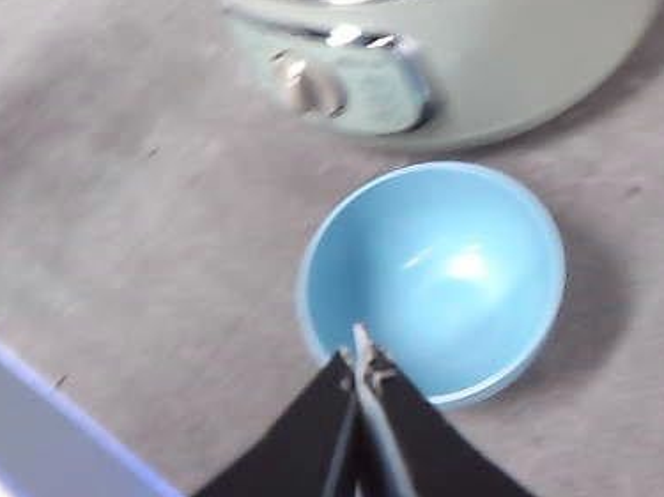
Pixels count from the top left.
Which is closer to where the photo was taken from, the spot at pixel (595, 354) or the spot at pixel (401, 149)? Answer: the spot at pixel (595, 354)
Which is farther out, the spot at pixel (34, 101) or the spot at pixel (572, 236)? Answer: the spot at pixel (34, 101)
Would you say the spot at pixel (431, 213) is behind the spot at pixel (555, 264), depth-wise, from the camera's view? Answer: yes
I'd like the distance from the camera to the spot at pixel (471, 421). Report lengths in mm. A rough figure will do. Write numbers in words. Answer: three hundred seventy-seven millimetres
